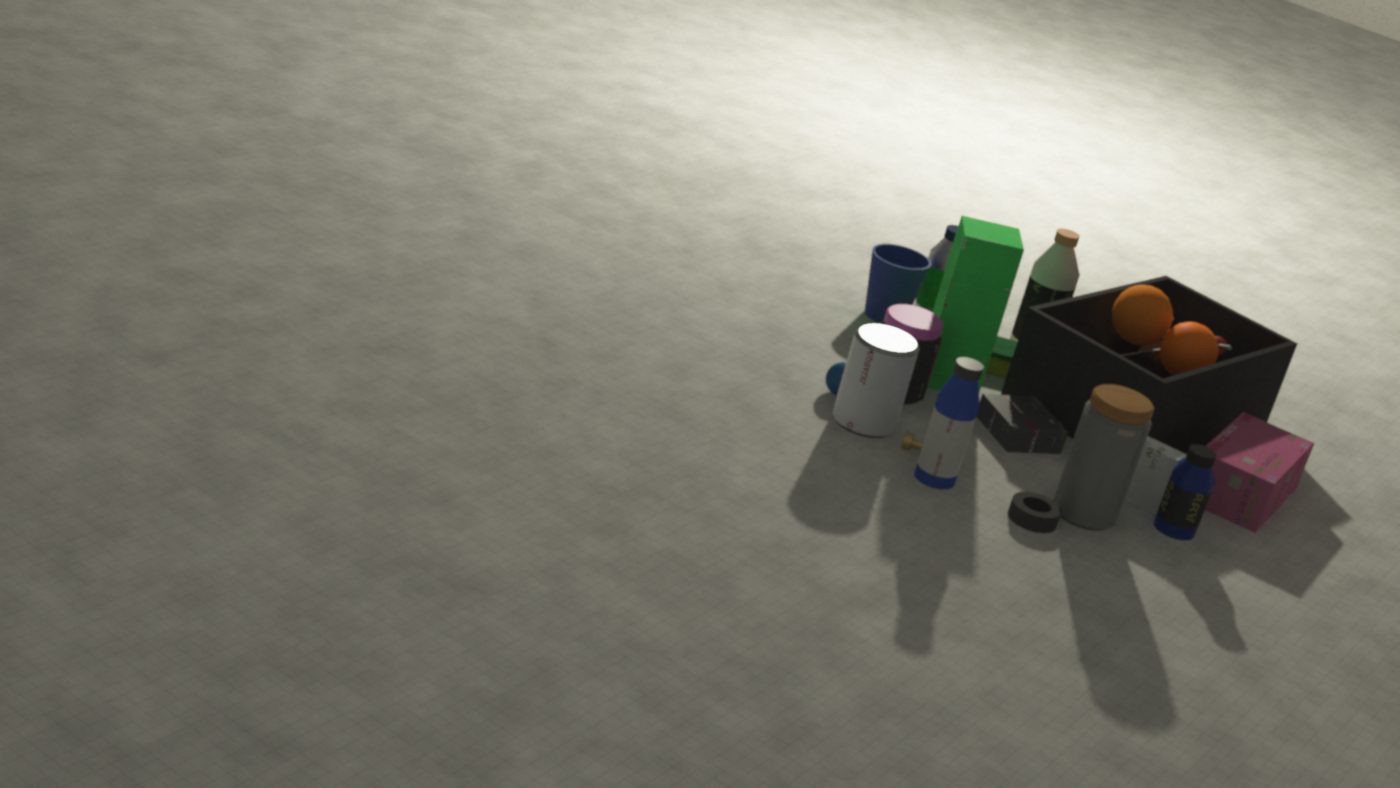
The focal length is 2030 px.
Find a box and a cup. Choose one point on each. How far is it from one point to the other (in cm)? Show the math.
Box: pixel (975, 293), depth: about 238.3 cm
Cup: pixel (893, 278), depth: about 254.5 cm
Offset in the image plane: about 8.5 cm
Depth offset = 254.5 - 238.3 = 16.2 cm
Straight-line distance = sqrt(offset in the image plane^2 + depth offset^2) = sqrt(8.5^2 + 16.2^2) = 18.3 cm
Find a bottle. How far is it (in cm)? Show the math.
Location: (950, 426)
Opposite edges: (931, 487), (971, 359)
Apparent size = sqrt((971 - 931)^2 + (487 - 359)^2) = 134 px
Real size: about 15.0 cm
Depth = focal length * real size / apparent size = 2030 * 15.0 / 134 = 227.2 cm
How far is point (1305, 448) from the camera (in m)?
2.362
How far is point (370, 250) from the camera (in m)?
2.437
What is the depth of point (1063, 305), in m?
2.451
